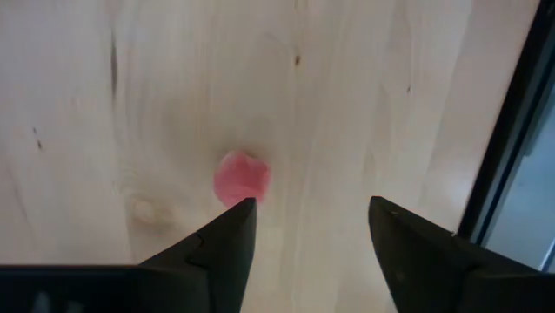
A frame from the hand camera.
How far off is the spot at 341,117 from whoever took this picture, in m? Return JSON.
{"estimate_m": 0.157}
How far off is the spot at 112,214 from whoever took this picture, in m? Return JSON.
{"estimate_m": 0.150}
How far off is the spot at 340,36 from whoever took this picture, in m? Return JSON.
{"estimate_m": 0.142}
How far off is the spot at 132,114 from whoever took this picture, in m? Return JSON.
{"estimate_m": 0.135}
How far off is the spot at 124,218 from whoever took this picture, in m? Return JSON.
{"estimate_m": 0.152}
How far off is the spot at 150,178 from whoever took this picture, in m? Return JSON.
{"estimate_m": 0.147}
